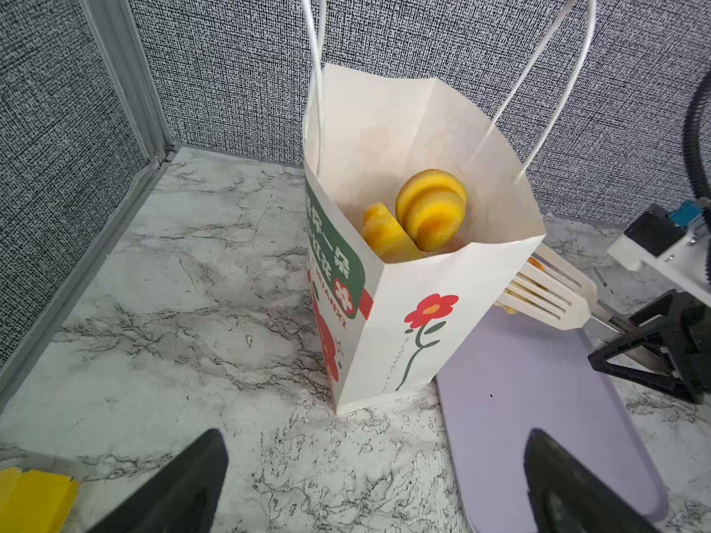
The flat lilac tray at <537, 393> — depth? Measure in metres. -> 0.395 m from the camera.
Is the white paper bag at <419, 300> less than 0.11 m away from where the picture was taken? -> No
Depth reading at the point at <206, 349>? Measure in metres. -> Looks like 0.368 m.
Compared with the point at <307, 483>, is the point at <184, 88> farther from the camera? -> Yes
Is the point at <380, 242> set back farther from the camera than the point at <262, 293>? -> No
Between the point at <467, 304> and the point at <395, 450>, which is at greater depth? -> The point at <395, 450> lies farther out.
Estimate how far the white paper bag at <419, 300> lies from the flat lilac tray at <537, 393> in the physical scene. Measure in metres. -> It comes to 0.326 m.
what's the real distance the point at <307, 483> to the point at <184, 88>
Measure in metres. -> The distance is about 0.590 m.
